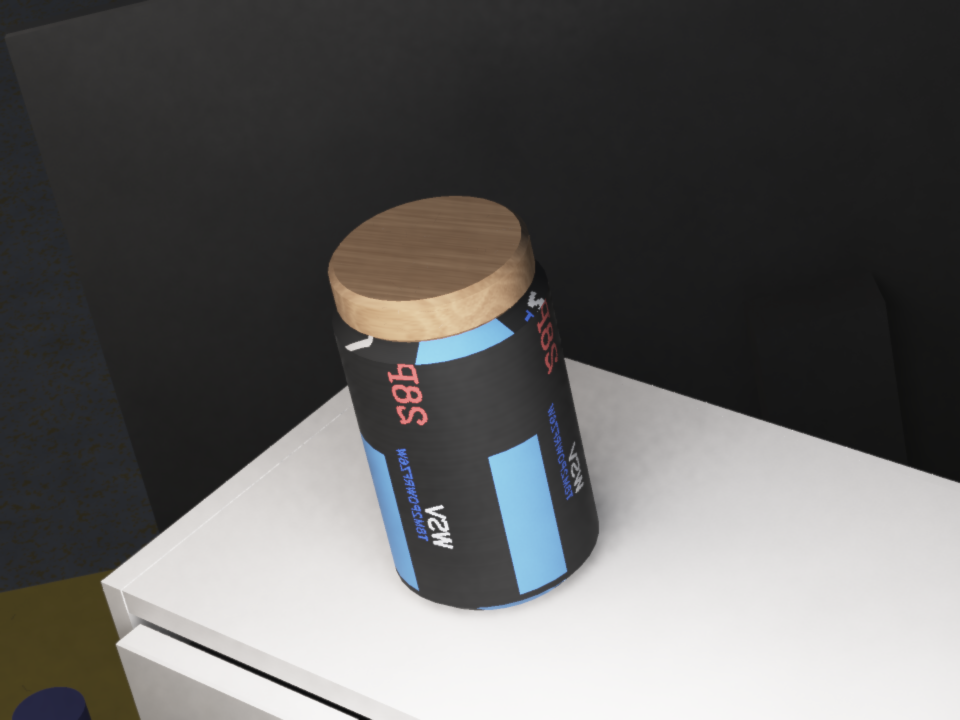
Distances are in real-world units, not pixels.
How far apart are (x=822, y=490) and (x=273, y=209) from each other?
0.31 meters

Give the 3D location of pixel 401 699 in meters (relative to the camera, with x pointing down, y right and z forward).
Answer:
(0.106, -0.025, 0.945)

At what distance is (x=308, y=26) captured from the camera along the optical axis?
1.17 m

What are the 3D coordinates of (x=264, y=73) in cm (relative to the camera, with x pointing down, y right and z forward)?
(-11.2, -8.4, 117.8)

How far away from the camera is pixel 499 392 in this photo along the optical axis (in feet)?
3.03

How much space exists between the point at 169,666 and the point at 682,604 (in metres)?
0.17

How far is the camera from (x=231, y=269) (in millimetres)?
1223

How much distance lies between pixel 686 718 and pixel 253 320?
1.250 feet

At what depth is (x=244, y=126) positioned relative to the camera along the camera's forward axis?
118.9 cm

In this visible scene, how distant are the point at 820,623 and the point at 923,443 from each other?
0.39 m

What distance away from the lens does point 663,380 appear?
50.43 inches

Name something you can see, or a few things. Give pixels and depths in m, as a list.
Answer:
- jar (463, 402): 0.921 m

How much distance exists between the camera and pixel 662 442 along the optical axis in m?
1.03

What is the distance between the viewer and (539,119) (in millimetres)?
1206

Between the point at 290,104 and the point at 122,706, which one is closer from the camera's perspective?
the point at 290,104

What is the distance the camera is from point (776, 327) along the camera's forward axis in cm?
124.3

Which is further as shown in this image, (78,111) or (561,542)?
(78,111)

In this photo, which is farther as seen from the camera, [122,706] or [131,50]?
[122,706]
